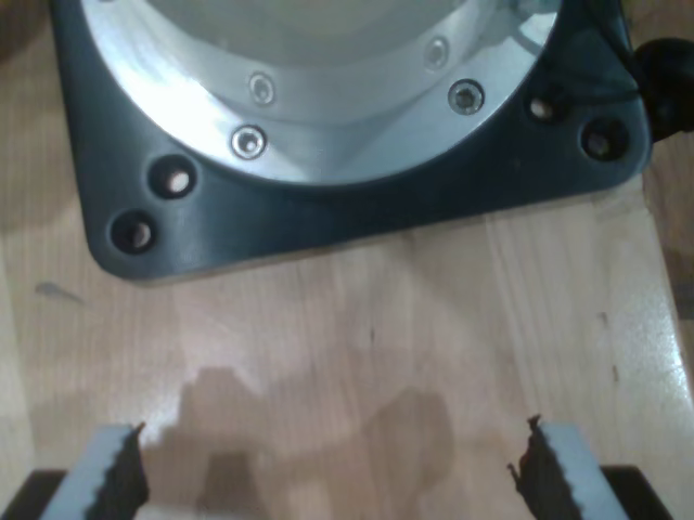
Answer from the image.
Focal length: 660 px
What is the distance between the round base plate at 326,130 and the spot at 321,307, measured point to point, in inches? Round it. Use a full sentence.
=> From the round base plate at 326,130 to the spot at 321,307 it is 2 inches.
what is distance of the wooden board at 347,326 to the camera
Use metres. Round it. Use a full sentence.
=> The distance between the lens and the wooden board at 347,326 is 0.17 metres.
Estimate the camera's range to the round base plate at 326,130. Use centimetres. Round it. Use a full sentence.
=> Relative to the camera, the round base plate at 326,130 sits at a depth of 16 centimetres.
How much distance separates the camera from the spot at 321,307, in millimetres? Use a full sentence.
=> From the viewpoint of this photo, the spot at 321,307 is 173 millimetres away.
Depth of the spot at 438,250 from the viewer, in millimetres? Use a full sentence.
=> The distance from the camera to the spot at 438,250 is 173 millimetres.
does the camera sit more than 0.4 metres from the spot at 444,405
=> Nope
